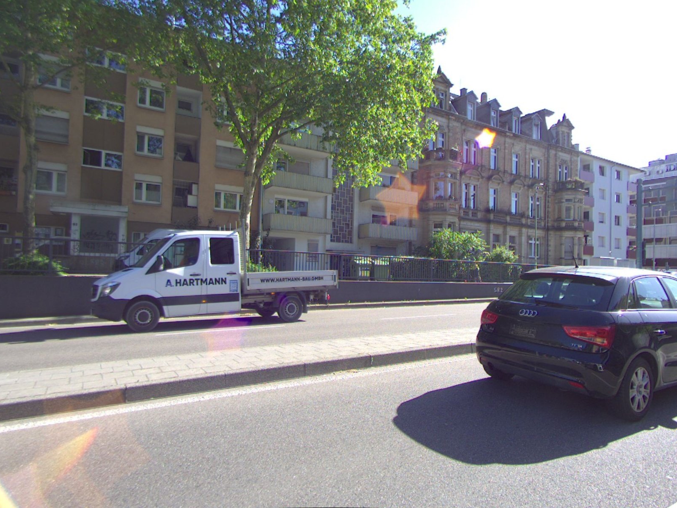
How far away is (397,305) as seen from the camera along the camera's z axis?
49.4 feet

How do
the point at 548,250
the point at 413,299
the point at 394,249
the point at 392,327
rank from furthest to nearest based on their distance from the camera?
1. the point at 548,250
2. the point at 394,249
3. the point at 413,299
4. the point at 392,327

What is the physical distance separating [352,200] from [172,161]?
13.1 metres

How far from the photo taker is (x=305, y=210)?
30164 millimetres

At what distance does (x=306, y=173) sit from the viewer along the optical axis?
28.7 metres

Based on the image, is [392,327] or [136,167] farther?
[136,167]

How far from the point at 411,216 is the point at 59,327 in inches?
1132

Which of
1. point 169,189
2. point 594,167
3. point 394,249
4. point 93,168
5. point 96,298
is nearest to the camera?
point 96,298

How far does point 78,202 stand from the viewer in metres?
21.2

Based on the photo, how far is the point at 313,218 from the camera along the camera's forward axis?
28868 millimetres

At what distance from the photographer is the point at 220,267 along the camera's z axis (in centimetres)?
1026

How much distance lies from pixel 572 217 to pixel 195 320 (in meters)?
44.5

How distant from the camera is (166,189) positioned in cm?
2525

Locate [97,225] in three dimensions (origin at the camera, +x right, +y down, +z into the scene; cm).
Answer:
(-1263, -143, 2171)

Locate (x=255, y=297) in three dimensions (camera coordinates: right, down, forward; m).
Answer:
(-2.15, 1.08, 10.74)

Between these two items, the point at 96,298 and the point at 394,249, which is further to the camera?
the point at 394,249

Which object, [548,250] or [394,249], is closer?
[394,249]

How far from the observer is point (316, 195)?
30567 mm

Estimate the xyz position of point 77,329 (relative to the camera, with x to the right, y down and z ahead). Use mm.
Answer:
(-5668, 1586, 8969)

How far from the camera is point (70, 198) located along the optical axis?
21048 mm

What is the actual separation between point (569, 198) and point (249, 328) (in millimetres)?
45029

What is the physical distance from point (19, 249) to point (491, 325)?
66.3 feet

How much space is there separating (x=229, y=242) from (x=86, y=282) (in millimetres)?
4657
